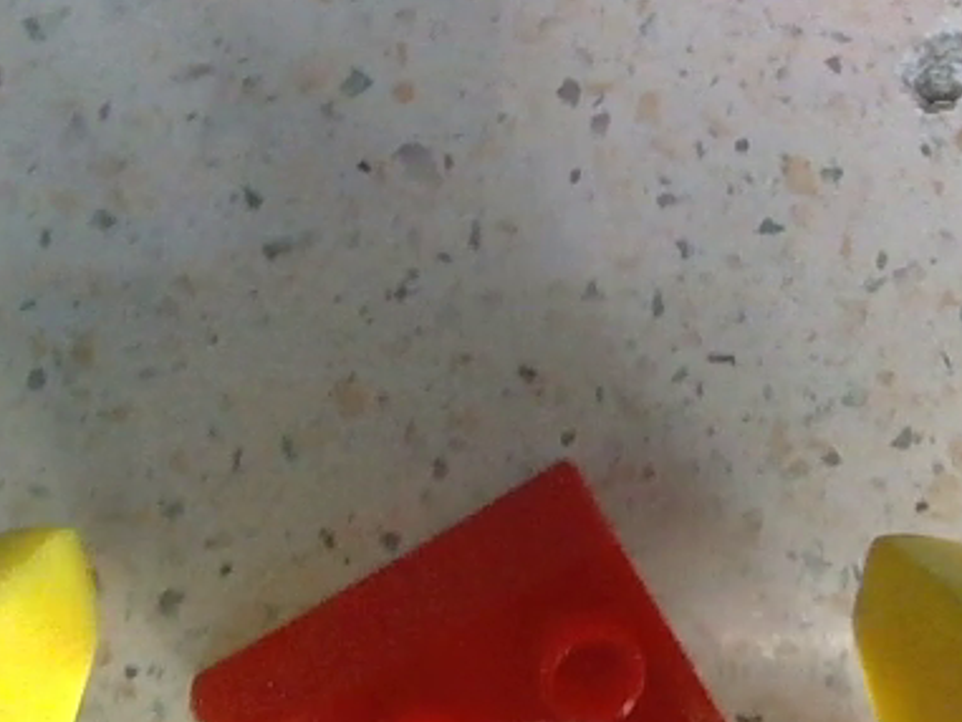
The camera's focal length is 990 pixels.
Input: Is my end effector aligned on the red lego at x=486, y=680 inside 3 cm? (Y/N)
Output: Y.
